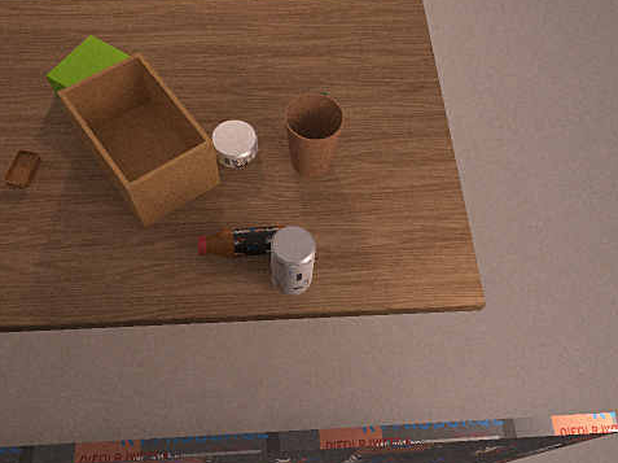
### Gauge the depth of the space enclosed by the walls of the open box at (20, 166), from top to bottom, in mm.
12

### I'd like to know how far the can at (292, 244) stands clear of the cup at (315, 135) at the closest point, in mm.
152

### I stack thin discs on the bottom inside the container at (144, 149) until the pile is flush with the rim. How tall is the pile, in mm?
109

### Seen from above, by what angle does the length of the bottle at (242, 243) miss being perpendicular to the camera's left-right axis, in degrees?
79

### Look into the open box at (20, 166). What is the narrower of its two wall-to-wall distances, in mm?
36

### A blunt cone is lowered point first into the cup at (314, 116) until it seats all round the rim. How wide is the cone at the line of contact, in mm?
91

